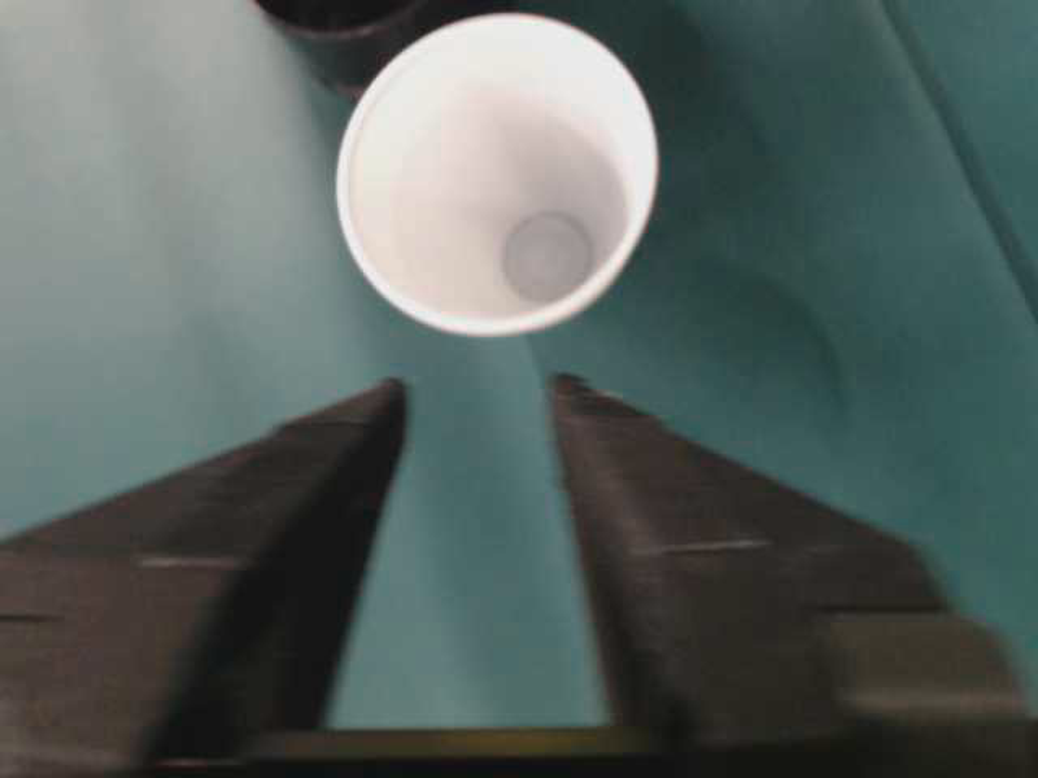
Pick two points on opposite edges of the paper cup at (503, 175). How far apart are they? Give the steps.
Physical size ≈ 8.0 cm
Edges: (336, 175), (657, 175)
Size in pixels = 657 - 336 = 321 px
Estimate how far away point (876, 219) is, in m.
0.31
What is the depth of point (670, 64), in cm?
32.9
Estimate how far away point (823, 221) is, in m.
0.31
